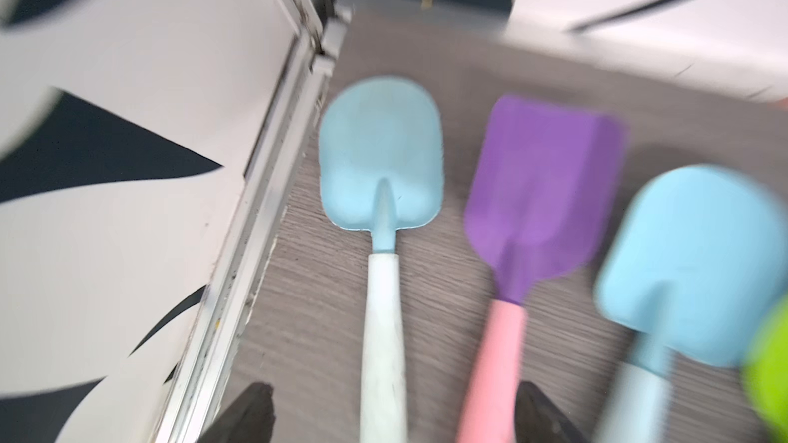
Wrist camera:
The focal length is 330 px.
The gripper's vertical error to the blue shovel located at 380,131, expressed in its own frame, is 4 centimetres up.
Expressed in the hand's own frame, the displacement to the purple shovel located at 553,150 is 9 centimetres to the right, 4 centimetres up and 11 centimetres forward.
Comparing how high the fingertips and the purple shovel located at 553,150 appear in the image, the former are lower.
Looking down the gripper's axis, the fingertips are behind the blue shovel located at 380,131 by 13 centimetres.
